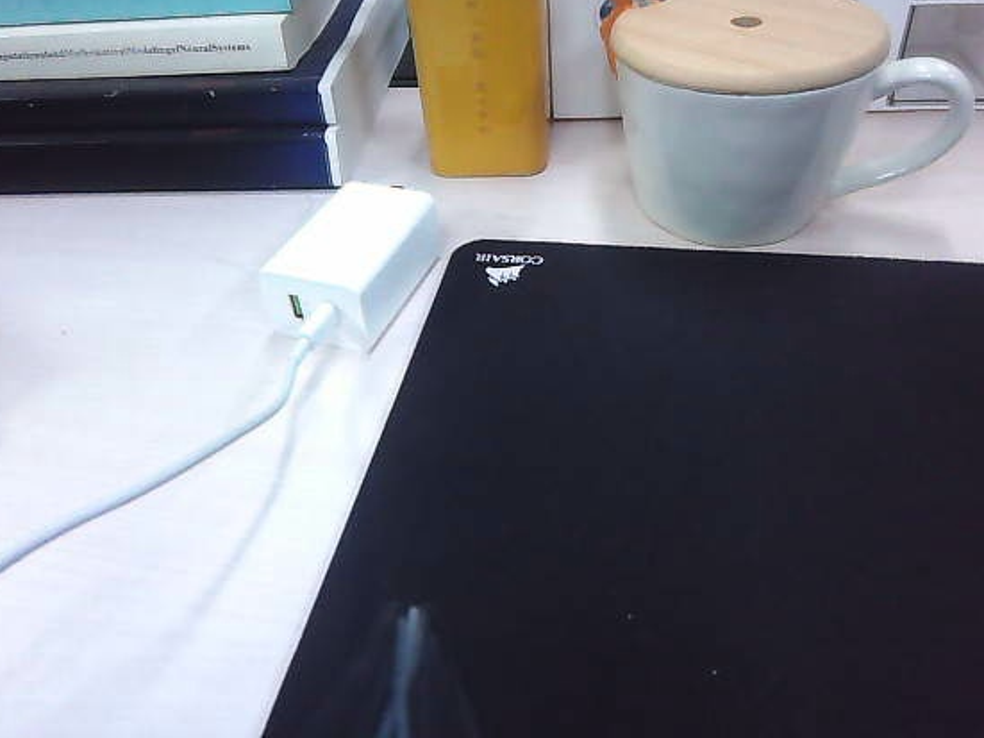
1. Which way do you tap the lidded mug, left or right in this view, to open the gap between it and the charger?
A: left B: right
B
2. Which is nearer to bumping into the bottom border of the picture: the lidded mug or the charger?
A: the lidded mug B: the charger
B
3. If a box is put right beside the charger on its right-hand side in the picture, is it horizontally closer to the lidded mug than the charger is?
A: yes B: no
A
